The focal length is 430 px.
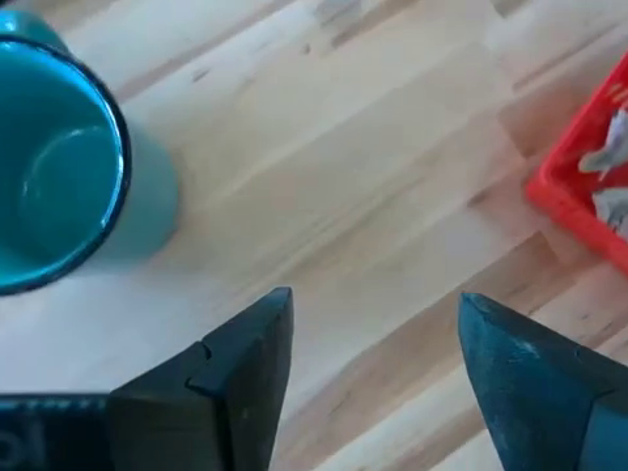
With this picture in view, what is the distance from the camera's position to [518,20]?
29.0 centimetres

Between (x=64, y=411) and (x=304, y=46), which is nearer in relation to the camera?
(x=64, y=411)

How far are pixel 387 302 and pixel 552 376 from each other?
215 millimetres

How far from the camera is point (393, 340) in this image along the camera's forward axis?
0.277 m

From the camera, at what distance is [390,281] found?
0.280 m

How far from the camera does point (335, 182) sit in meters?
0.284

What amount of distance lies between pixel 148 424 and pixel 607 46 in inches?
14.53

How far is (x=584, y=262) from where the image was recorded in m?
0.278

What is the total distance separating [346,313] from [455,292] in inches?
2.96

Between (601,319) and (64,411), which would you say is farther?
(601,319)

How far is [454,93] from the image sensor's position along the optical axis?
0.942 feet

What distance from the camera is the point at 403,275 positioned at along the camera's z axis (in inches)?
11.01

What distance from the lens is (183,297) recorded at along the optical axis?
28.0 centimetres

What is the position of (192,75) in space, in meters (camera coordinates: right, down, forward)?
(-0.080, -0.107, 0.288)

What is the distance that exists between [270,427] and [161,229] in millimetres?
204

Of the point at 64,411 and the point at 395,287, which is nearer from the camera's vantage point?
the point at 64,411

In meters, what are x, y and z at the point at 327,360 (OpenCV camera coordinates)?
(0.009, 0.082, 0.277)

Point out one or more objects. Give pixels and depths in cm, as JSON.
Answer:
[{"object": "teal cup", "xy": [26, 172], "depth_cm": 26.6}]
